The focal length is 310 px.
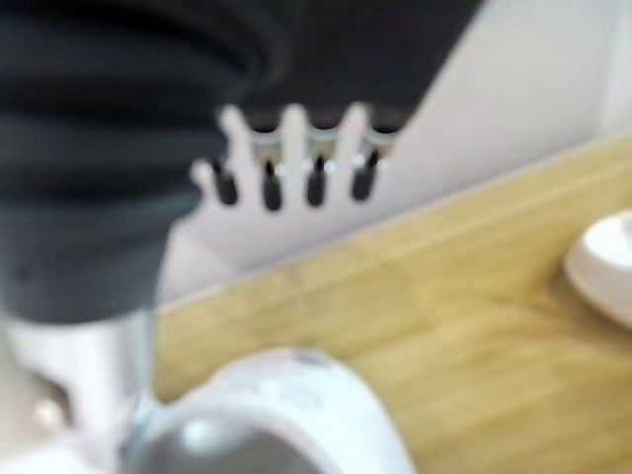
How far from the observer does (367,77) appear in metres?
0.083

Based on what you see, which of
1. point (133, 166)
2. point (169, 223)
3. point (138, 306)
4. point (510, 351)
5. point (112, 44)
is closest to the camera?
point (112, 44)

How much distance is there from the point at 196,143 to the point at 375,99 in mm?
54

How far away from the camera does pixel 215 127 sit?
0.091 m

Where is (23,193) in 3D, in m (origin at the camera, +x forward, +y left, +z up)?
(0.080, 0.071, 0.015)

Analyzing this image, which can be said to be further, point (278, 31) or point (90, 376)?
point (90, 376)

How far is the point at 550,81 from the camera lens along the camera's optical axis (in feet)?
1.565

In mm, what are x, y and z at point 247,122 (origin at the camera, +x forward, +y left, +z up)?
(109, 19, 45)

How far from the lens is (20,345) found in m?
0.134

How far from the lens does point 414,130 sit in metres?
0.489

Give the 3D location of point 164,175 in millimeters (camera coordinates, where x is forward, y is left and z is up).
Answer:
(91, 40, 22)

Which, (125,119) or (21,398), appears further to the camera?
(21,398)

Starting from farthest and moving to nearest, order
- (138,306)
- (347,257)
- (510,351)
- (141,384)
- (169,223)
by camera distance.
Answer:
1. (347,257)
2. (510,351)
3. (141,384)
4. (138,306)
5. (169,223)

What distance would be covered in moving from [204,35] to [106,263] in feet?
0.243

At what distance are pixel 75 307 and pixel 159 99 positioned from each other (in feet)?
0.266

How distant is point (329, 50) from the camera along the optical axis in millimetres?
73

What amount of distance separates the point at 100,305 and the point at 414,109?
130 mm

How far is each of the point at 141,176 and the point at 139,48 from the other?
0.033 metres

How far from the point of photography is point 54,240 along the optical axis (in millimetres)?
90

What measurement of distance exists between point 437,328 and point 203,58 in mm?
393

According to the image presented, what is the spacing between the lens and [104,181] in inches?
3.28

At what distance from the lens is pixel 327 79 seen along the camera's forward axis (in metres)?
0.081

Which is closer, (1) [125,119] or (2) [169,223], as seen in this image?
(1) [125,119]
